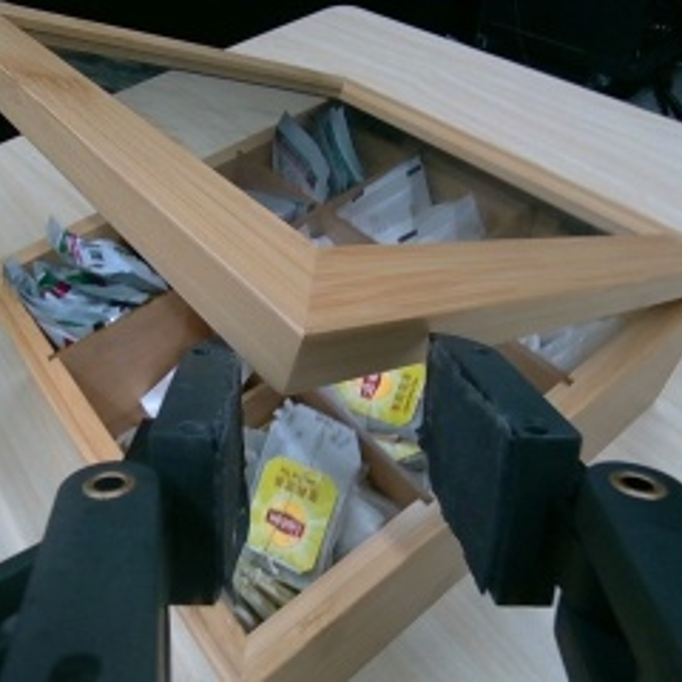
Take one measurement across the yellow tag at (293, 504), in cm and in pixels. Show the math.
Actual size ≈ 3.2 cm
Endpoints: (275, 558), (306, 466)
Size in pixels = √((306 − 275)² + (558 − 466)²) = 97 px
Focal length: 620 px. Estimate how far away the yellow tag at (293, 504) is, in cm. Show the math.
Distance = focal length × actual size / size in pixels = 620 × 3.2 / 97 = 20.5 cm
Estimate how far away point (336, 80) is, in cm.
36.8
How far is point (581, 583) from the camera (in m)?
0.07
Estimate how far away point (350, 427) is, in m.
0.21
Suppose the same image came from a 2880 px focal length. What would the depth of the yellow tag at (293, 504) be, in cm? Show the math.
Distance = focal length × actual size / size in pixels = 2880 × 3.2 / 97 = 95.0 cm
